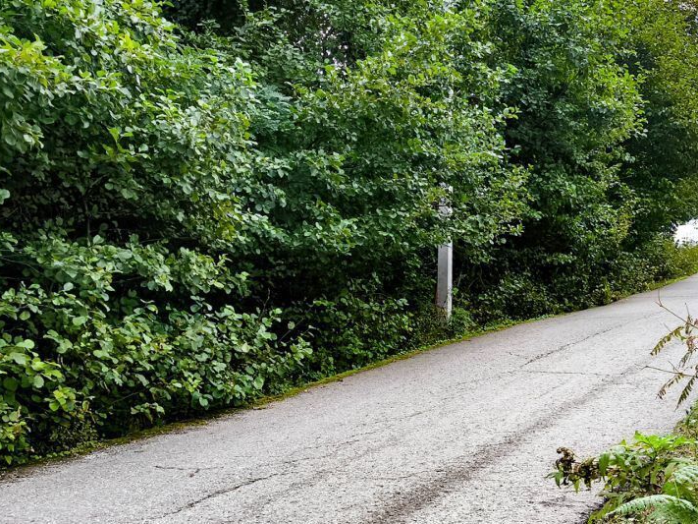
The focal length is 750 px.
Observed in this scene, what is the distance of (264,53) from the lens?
9.76m

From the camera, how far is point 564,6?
13219mm

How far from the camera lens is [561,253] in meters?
15.5

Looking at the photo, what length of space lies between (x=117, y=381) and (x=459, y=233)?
5.67 meters

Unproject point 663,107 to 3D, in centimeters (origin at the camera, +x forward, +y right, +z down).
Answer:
(1913, 831, -408)

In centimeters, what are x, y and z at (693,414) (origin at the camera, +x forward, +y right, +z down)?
(562, 269, 119)

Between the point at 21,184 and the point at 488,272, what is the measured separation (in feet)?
32.1

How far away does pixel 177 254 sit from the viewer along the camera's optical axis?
289 inches

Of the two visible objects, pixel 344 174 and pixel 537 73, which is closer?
pixel 344 174

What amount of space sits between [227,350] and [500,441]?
9.26 ft

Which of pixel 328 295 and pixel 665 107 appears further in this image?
pixel 665 107

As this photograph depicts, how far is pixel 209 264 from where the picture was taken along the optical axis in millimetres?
6750

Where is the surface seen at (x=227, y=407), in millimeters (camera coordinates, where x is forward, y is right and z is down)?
(7686, -1215, 1467)

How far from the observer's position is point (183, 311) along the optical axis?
724 centimetres

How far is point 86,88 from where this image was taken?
5.81 m

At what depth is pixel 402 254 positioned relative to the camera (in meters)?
10.1

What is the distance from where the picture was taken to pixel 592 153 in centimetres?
1517

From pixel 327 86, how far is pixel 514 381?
13.6ft

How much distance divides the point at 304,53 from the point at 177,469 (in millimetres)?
6394

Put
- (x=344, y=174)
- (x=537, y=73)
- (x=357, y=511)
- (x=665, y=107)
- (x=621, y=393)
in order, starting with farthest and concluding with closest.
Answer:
1. (x=665, y=107)
2. (x=537, y=73)
3. (x=344, y=174)
4. (x=621, y=393)
5. (x=357, y=511)

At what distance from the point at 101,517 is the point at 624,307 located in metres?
13.1

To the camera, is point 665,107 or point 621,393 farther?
point 665,107

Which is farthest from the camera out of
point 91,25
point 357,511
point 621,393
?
point 621,393
